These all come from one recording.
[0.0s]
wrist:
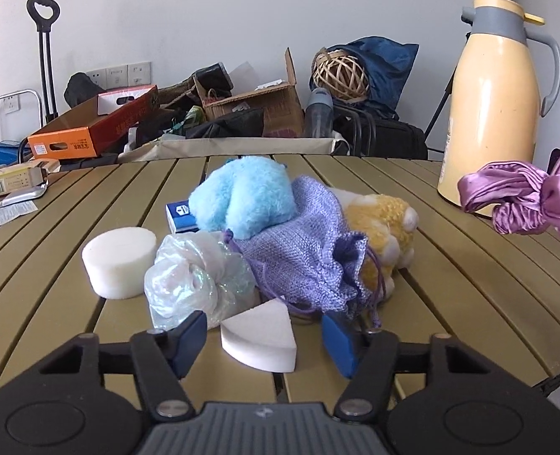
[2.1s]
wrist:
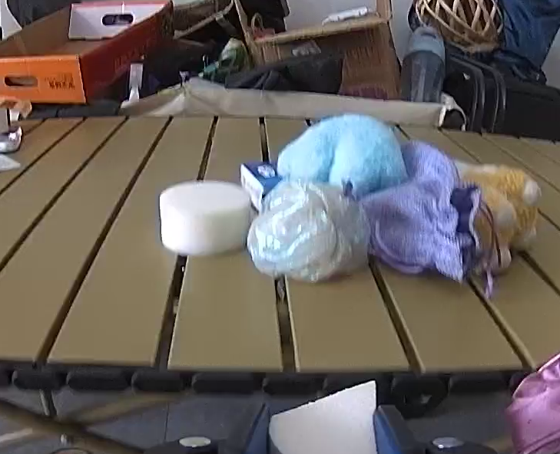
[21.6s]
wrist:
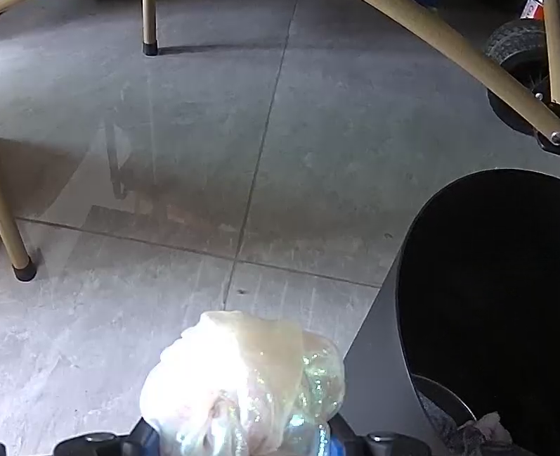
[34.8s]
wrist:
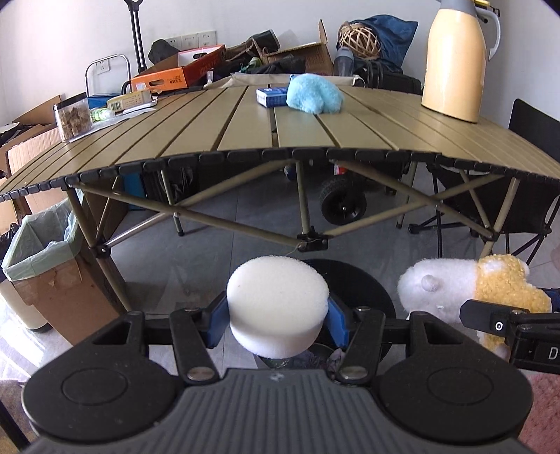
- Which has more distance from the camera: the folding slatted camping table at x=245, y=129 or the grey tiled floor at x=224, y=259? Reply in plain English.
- Between the grey tiled floor at x=224, y=259 and the folding slatted camping table at x=245, y=129, the greater distance from the camera belongs to the grey tiled floor.
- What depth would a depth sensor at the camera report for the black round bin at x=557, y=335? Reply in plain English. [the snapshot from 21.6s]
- Along the camera's viewing axis, the black round bin at x=557, y=335 is 36.5 cm out.
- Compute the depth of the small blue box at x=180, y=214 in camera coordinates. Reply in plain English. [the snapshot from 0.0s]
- The small blue box at x=180, y=214 is at a depth of 27.6 cm.
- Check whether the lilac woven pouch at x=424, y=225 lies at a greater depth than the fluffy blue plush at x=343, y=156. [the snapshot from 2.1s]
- No.
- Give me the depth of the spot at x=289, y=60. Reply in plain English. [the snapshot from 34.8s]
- The distance between the camera and the spot at x=289, y=60 comes out to 66.9 cm.
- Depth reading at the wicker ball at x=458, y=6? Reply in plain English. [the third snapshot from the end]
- The photo places the wicker ball at x=458, y=6 at a depth of 110.1 cm.
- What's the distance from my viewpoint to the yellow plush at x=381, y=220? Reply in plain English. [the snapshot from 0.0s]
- The camera sees the yellow plush at x=381, y=220 at a depth of 21.5 cm.
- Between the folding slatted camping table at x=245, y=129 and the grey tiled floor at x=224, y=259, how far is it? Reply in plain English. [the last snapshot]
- As the crow flies, the grey tiled floor at x=224, y=259 to the folding slatted camping table at x=245, y=129 is 59.7 cm.
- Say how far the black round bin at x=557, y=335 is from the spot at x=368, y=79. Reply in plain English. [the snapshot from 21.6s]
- Between the black round bin at x=557, y=335 and the spot at x=368, y=79, the distance is 54.4 cm.
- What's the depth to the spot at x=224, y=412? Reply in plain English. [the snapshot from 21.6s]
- The spot at x=224, y=412 lies at roughly 11.9 cm from the camera.
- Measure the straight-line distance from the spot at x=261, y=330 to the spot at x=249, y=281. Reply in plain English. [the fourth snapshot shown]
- Straight-line distance, the spot at x=261, y=330 to the spot at x=249, y=281: 2.5 cm.
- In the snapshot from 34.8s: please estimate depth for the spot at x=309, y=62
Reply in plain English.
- The spot at x=309, y=62 appears at a camera distance of 75.7 cm.
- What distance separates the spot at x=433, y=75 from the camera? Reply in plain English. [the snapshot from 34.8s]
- The estimated depth of the spot at x=433, y=75 from the camera is 40.4 cm.
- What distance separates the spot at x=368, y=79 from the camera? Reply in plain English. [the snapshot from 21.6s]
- The distance from the camera to the spot at x=368, y=79 is 80.2 cm.
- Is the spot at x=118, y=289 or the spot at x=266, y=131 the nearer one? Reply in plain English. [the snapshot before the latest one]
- Checking the spot at x=118, y=289 against the spot at x=266, y=131, the one with less depth is the spot at x=118, y=289.
